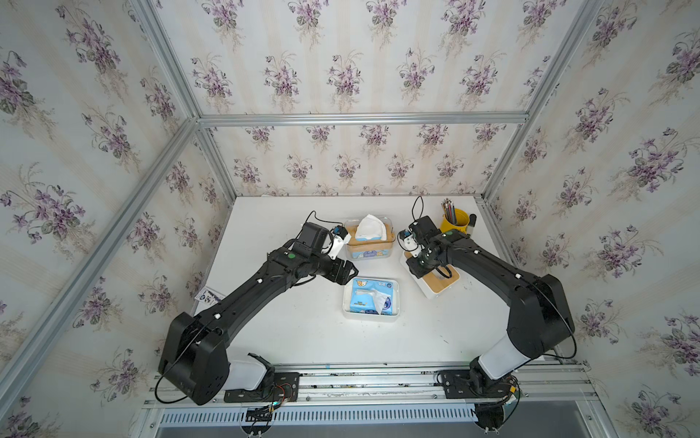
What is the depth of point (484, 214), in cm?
119.4
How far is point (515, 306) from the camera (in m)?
0.458
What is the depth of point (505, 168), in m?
1.129
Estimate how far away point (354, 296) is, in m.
0.854
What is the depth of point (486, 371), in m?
0.638
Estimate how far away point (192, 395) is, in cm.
40.8
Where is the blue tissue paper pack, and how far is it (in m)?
(370, 227), 0.984 m
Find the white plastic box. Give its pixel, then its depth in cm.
(364, 296), 84.9 cm
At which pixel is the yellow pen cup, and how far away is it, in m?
(462, 219), 1.018 m
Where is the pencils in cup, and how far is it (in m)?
(448, 206), 0.969 m
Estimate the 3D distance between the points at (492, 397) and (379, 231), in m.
0.587
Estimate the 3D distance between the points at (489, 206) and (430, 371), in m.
0.832
